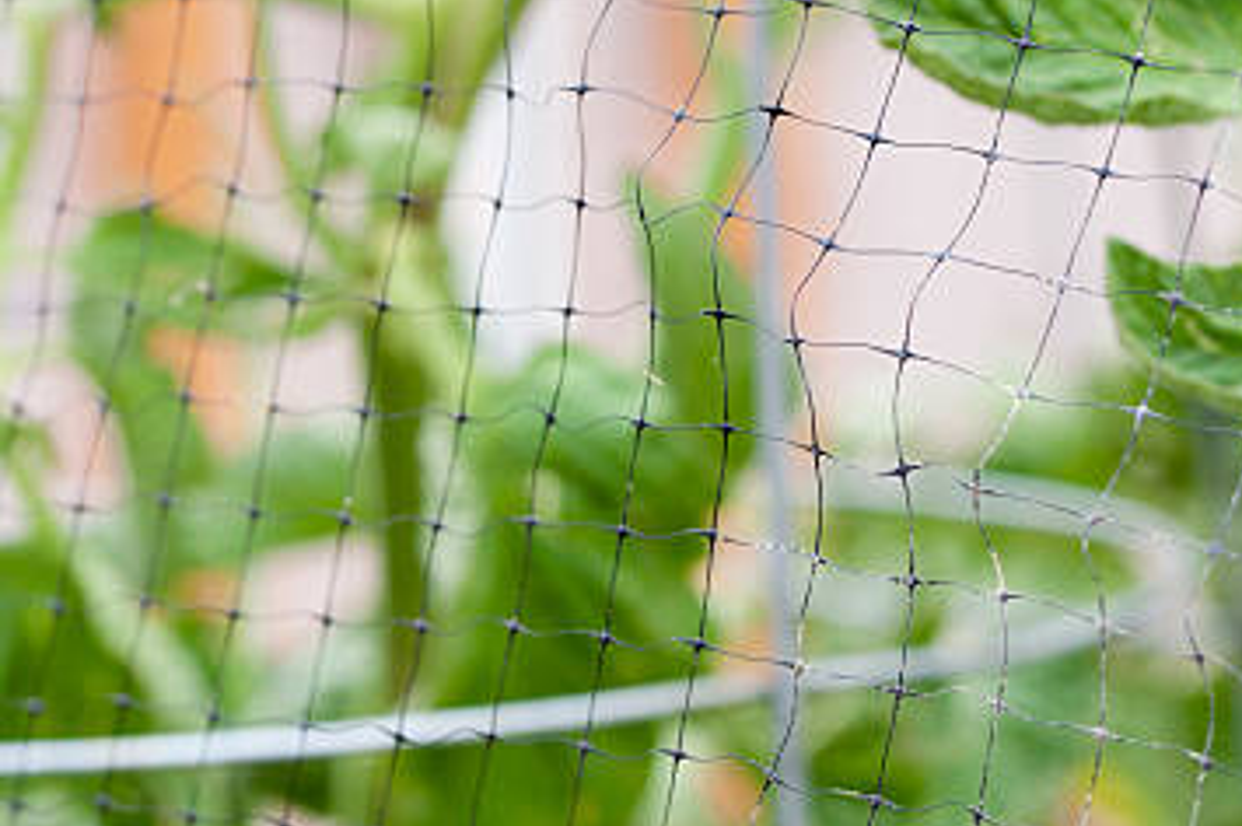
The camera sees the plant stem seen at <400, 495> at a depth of 88.0 centimeters.
